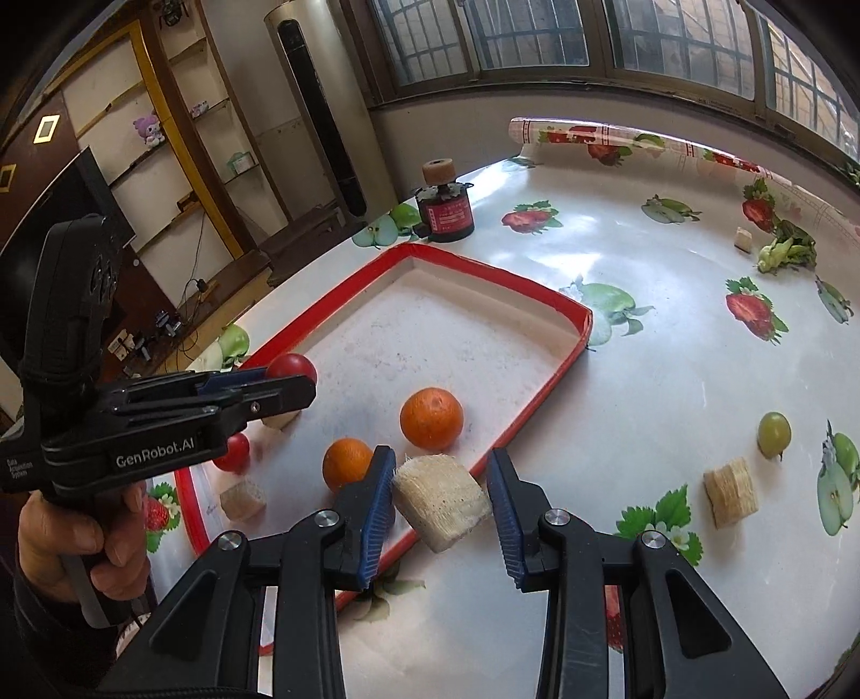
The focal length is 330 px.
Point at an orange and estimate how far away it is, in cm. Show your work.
Pixel: (431, 416)
Opposite edges: (409, 441), (454, 397)
Apparent size = sqrt((454 - 409)**2 + (441 - 397)**2) = 63 px
Real size ~ 3.6 cm
Distance = focal length * real size / apparent size = 330 * 3.6 / 63 = 18.9 cm
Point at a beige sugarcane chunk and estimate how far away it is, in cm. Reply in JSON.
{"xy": [437, 496], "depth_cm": 10.2}
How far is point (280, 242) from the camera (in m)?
1.323
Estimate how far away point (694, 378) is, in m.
0.179
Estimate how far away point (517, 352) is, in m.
0.228
